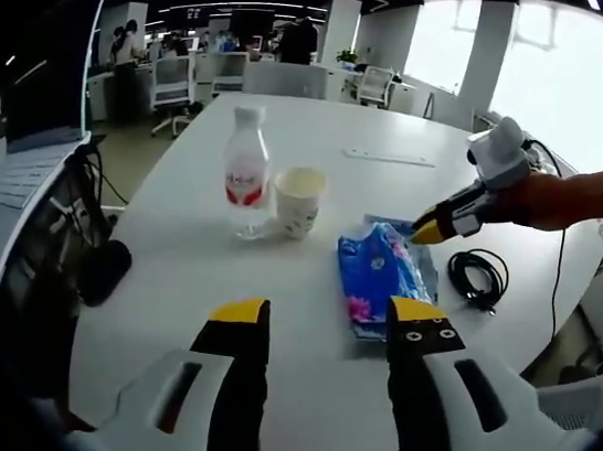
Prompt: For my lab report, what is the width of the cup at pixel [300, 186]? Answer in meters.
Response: 0.052 meters, roughly.

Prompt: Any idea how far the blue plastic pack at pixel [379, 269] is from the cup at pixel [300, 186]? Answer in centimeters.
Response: Best guess: 14.5 centimeters.

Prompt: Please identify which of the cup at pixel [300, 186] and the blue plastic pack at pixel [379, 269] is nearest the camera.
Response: the blue plastic pack

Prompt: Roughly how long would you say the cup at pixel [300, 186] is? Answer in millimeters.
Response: It's 96 millimeters long.

